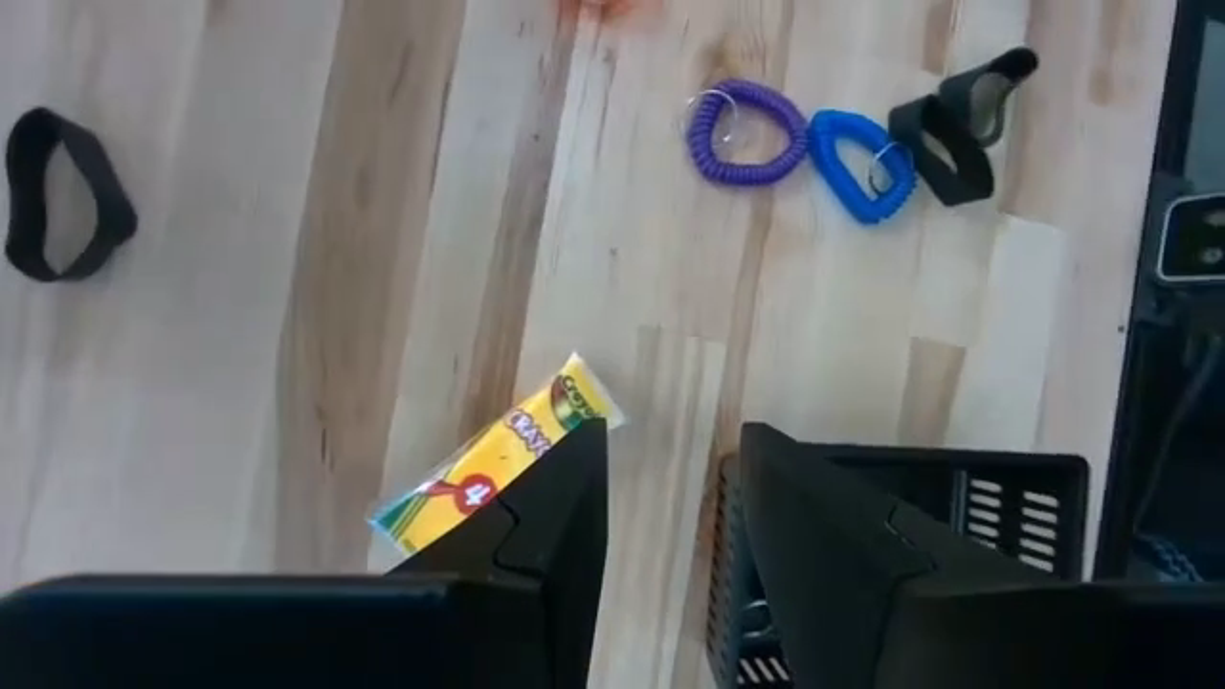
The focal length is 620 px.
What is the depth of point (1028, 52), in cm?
28.7
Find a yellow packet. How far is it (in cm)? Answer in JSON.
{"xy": [479, 475], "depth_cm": 22.3}
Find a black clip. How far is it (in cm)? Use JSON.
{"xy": [969, 125], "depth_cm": 28.3}
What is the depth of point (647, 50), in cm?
26.1
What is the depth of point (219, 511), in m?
0.225
